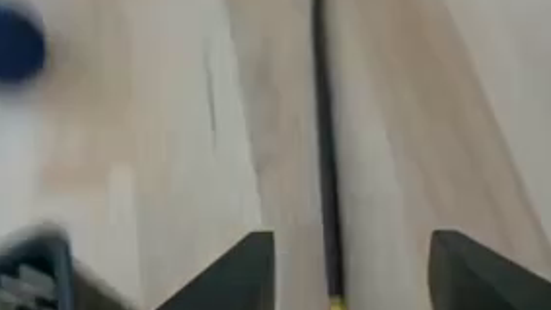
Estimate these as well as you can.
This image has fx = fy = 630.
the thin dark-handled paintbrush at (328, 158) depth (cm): 19
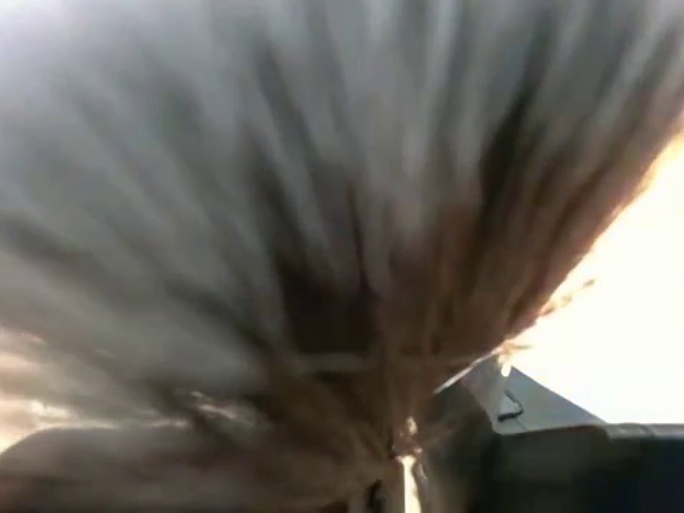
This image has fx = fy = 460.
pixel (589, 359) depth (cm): 26
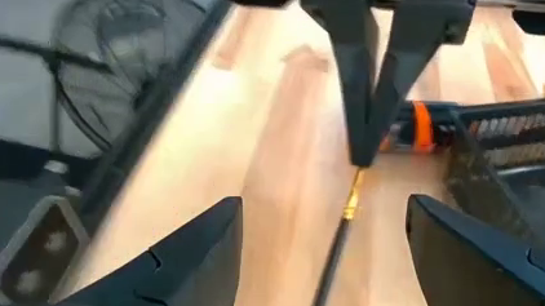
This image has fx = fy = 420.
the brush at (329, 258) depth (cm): 22
